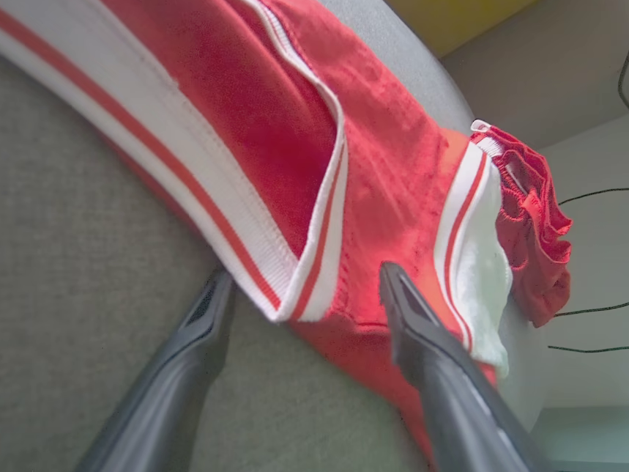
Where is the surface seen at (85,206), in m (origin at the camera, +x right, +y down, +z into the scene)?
(-0.053, -0.007, 0.081)

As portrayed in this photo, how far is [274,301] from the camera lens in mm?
100

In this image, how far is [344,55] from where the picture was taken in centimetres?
15.3

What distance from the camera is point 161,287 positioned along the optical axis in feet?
0.294

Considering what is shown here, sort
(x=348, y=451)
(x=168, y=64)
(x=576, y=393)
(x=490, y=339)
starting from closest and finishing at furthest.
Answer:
(x=168, y=64) → (x=348, y=451) → (x=490, y=339) → (x=576, y=393)

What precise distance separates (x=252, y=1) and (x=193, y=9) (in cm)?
2.1

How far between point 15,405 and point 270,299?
0.192ft

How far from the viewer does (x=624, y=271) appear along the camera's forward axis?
2.094ft

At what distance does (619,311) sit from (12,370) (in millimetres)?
856

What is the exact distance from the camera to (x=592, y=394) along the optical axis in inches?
26.67

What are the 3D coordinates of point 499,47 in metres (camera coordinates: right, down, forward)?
(0.318, -0.324, 0.618)

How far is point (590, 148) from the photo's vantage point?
2.142ft

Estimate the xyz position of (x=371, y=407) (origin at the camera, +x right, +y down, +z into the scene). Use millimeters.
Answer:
(23, 70, 144)

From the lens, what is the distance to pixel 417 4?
540mm

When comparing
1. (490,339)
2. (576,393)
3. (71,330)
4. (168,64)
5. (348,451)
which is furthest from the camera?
(576,393)

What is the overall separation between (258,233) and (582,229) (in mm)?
770

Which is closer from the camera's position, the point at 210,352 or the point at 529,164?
the point at 210,352

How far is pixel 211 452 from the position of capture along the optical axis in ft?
0.293

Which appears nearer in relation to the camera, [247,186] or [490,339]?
[247,186]

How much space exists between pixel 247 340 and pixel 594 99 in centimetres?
70.4

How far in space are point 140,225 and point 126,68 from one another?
0.129 feet

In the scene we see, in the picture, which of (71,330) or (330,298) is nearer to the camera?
(71,330)

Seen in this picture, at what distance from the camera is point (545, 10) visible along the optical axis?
1.886 feet
